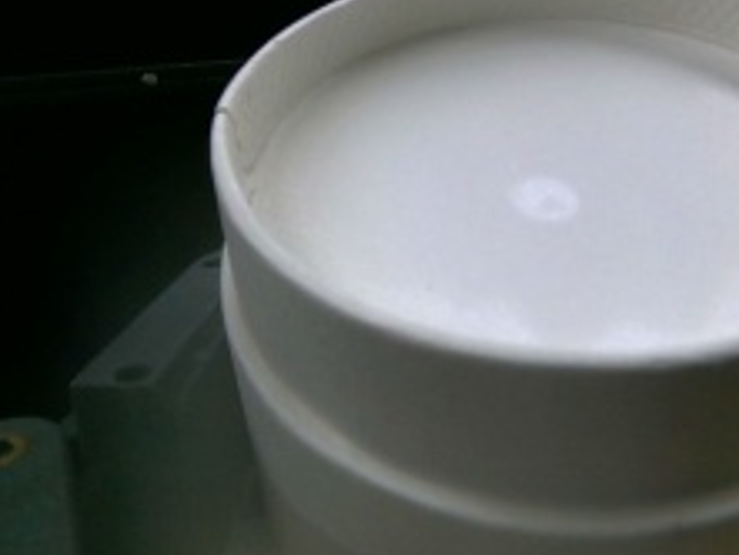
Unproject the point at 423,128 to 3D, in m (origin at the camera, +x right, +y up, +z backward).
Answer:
(0.006, 0.017, -0.081)

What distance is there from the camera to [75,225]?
1166mm

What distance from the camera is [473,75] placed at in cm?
8.6

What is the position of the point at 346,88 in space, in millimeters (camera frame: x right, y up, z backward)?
(-3, 22, -86)

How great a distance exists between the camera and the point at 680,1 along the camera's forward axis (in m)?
0.09

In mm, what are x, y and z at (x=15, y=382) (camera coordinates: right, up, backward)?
(-528, -156, -1199)

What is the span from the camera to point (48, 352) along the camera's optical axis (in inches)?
47.46

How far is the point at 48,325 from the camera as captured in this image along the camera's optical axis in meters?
1.19

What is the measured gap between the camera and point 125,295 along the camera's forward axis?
1222 millimetres

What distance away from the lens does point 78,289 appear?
3.912 ft

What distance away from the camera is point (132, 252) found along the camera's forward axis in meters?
1.21

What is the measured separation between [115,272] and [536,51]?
1.19 m

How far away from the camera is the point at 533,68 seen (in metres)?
0.09
